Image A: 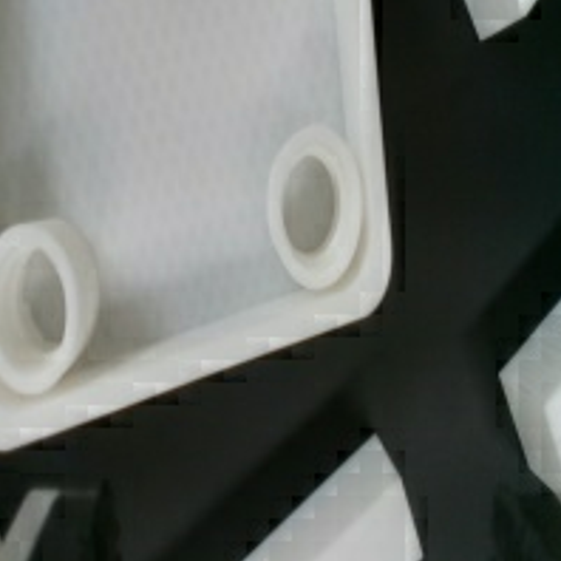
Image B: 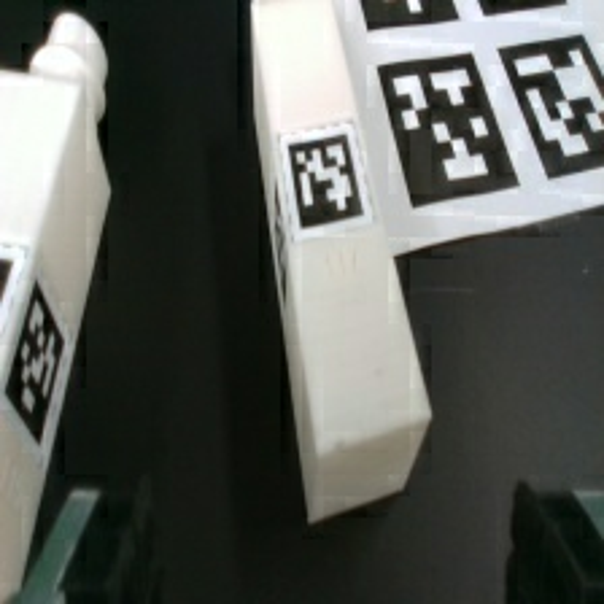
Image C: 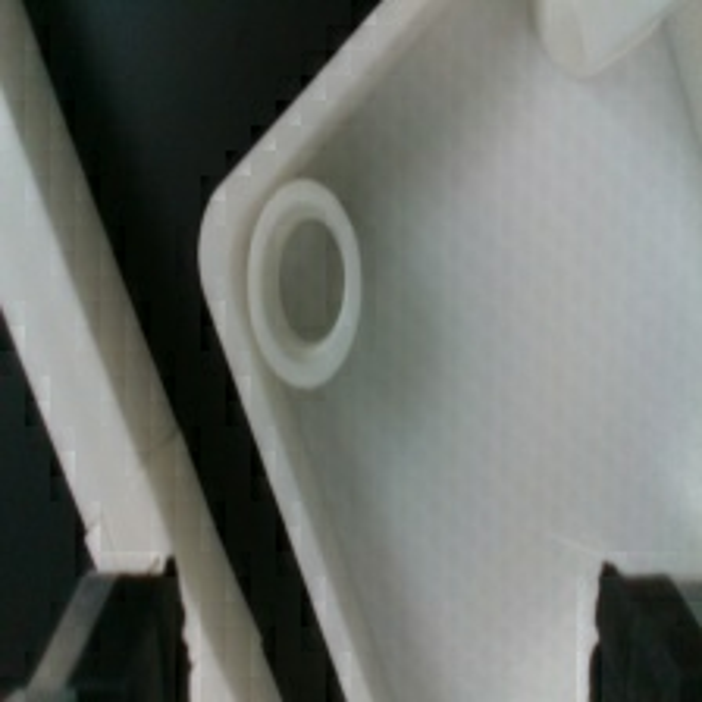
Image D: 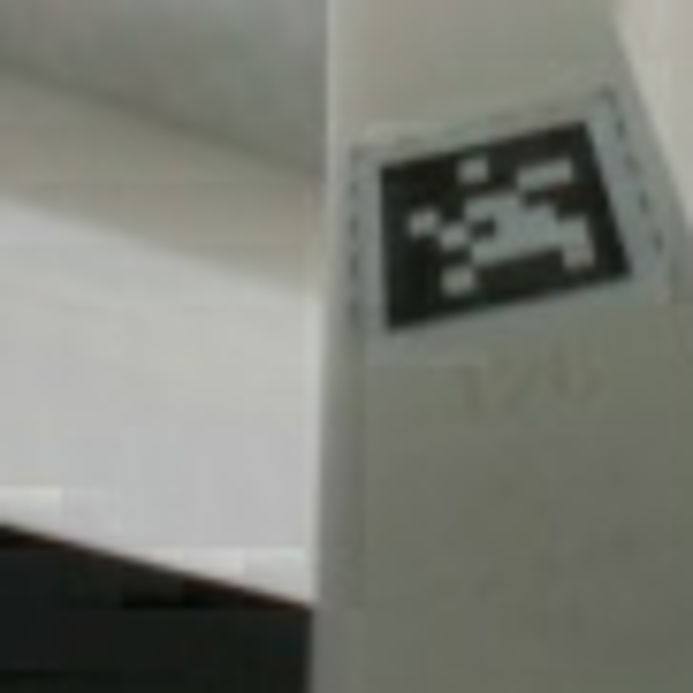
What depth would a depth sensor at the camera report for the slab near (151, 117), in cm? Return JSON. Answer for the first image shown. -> {"value_cm": 18.0}
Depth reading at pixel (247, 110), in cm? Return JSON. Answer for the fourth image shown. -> {"value_cm": 18.6}
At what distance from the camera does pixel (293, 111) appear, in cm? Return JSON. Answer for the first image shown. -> {"value_cm": 18.6}
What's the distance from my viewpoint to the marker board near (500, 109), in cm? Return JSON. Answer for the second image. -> {"value_cm": 19.1}
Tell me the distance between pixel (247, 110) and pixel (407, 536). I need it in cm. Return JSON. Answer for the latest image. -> {"value_cm": 10.6}
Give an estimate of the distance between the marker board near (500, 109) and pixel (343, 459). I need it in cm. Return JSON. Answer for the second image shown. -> {"value_cm": 13.3}
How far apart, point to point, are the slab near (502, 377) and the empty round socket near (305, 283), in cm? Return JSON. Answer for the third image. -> {"value_cm": 7.0}
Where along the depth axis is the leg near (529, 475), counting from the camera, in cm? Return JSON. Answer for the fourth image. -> {"value_cm": 8.7}
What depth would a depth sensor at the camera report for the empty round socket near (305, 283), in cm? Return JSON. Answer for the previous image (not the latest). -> {"value_cm": 17.0}
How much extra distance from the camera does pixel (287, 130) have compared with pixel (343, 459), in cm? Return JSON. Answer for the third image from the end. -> {"value_cm": 3.0}
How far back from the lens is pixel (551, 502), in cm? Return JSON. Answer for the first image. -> {"value_cm": 7.7}
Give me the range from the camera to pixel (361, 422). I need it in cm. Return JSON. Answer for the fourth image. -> {"value_cm": 9.5}
